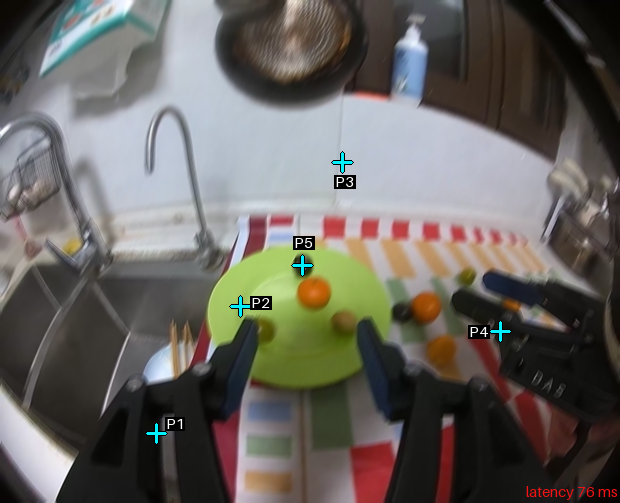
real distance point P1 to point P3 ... 0.420 m.
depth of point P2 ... 0.284 m.
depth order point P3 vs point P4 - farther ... Point P3.
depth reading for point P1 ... 0.050 m.
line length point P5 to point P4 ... 0.254 m.
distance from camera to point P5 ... 0.321 m.
